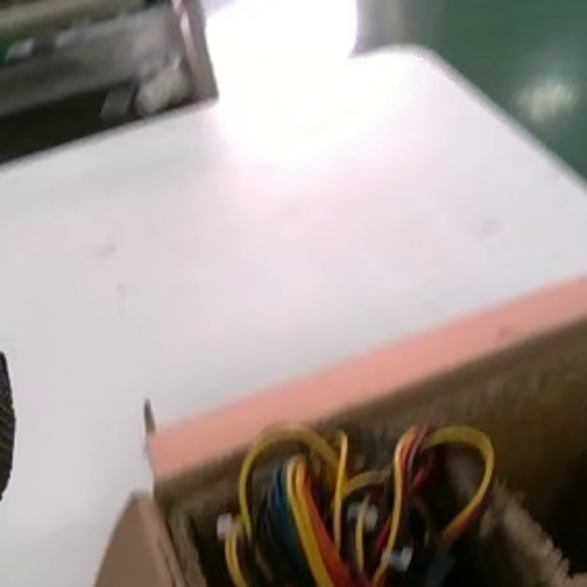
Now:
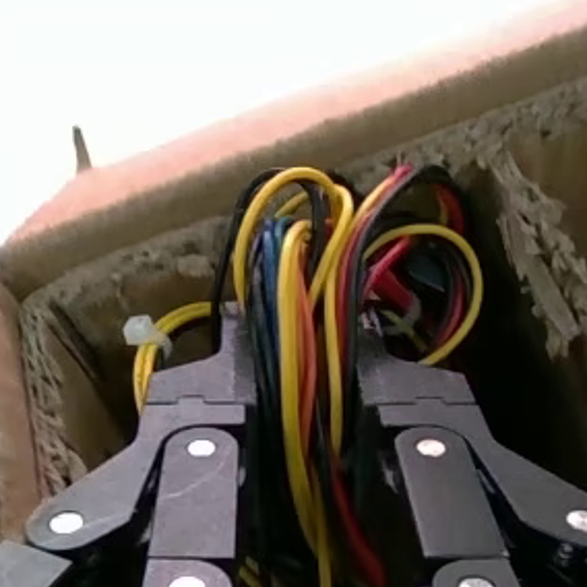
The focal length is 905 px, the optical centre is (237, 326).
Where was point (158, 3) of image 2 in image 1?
[146, 296]
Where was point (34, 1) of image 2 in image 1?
[40, 292]
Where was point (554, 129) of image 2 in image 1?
[473, 411]
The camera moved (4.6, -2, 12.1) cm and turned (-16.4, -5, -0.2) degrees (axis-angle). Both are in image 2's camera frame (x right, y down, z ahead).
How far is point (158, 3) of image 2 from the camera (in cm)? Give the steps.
Match in image 1: (146, 296)
Lens distortion: small
With the camera's turn undone = (146, 296) rotated by (16.4, 5, 0.2) degrees = (224, 27)
Parallax in x = 224 - 158 = 66 px
Pixels from centre = 224 - 237 = -13 px
Depth = (focal length * move right - pixels from centre * move ahead) / parallax = (905 * 4.6 - (-13) * 12.1) / 66 = (4163 - (-157.3)) / 66 = 4320.3 / 66 = 65.5 cm
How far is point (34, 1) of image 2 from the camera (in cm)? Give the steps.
Match in image 1: (40, 292)
Lens distortion: small
With the camera's turn undone = (40, 292) rotated by (16.4, 5, 0.2) degrees = (114, 24)
Parallax in x = 114 - 34 = 80 px
Pixels from centre = 114 - 237 = -123 px
Depth = (focal length * move right - pixels from centre * move ahead) / parallax = (905 * 4.6 - (-123) * 12.1) / 80 = (4163 - (-1488.3)) / 80 = 5651.3 / 80 = 70.6 cm
